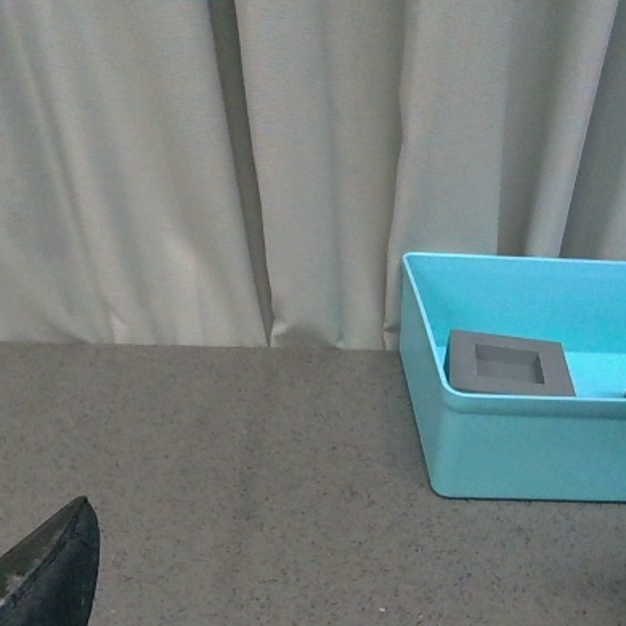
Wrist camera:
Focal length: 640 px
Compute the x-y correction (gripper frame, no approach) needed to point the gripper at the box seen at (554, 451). Right 0.171m / down 0.192m.
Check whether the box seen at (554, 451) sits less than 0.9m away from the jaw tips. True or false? True.
